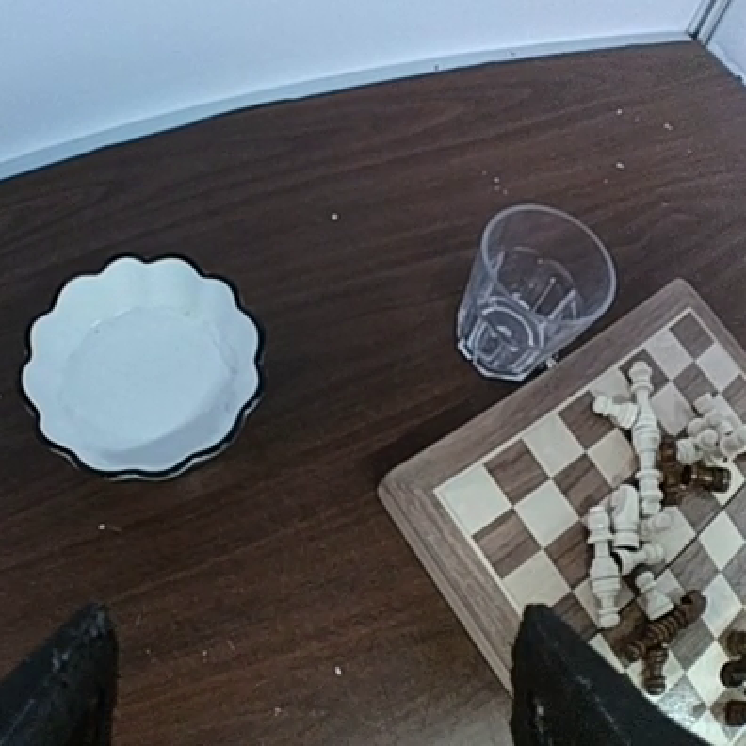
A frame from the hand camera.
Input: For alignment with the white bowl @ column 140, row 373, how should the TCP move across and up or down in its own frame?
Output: You'd move 107 mm left and 101 mm down.
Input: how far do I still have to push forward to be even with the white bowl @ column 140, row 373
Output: Something like 261 mm.
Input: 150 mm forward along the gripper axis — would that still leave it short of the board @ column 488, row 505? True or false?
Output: true
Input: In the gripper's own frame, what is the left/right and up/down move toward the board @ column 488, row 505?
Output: You'd move 95 mm right and 148 mm down.
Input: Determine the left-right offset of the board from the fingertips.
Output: Estimate: 95 mm right.
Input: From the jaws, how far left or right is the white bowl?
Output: It comes to 107 mm left.
